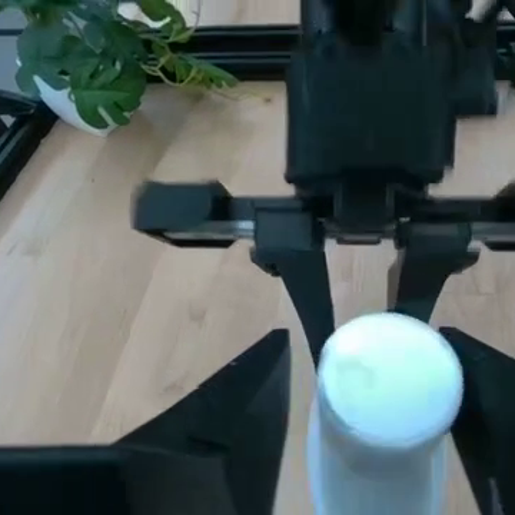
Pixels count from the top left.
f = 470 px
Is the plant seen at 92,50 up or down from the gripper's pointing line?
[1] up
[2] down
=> 1
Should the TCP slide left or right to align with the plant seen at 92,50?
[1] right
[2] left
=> 2
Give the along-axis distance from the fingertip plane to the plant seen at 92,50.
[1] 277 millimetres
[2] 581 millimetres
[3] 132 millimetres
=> 1
